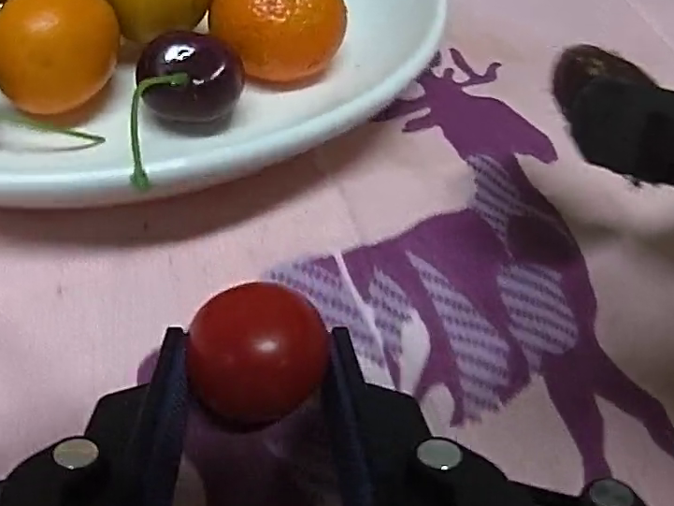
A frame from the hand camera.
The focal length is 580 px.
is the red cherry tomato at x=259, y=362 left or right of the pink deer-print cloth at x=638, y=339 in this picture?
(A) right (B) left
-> (B)
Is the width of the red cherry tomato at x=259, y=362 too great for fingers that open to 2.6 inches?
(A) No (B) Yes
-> (A)
